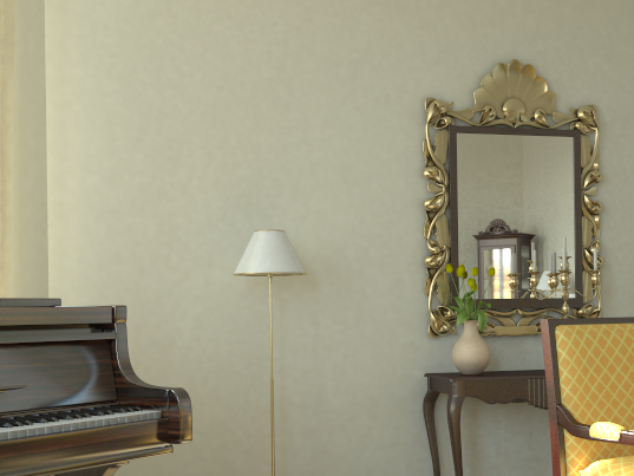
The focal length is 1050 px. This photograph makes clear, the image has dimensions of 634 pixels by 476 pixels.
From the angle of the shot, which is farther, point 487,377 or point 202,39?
point 202,39

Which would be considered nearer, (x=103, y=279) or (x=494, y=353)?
(x=103, y=279)

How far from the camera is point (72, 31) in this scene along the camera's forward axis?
5663mm

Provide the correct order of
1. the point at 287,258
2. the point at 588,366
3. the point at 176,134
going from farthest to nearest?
the point at 176,134 > the point at 287,258 > the point at 588,366

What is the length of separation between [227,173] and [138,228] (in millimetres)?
557

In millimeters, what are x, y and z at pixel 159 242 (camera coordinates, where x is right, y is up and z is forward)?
(-827, -29, 5667)

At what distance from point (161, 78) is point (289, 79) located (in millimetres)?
689

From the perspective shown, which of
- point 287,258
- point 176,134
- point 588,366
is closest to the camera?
point 588,366

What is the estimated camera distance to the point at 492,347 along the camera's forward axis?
19.6 ft

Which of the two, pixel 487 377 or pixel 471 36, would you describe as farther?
pixel 471 36

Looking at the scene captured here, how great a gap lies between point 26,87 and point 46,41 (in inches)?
11.4

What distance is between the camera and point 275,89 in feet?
19.2

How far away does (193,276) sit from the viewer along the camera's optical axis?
5.69 meters

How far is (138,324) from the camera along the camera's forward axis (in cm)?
562

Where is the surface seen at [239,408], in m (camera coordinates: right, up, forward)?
(-0.42, -0.92, 5.68)

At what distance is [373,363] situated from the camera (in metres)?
5.84

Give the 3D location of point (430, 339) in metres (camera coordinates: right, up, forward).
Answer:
(0.64, -0.58, 5.91)

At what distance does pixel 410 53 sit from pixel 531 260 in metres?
1.37

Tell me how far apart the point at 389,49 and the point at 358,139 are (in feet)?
1.81

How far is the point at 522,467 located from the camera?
5964 mm

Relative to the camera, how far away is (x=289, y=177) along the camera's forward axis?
19.1ft

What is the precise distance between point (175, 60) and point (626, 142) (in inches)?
105

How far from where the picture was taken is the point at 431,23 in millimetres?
6045
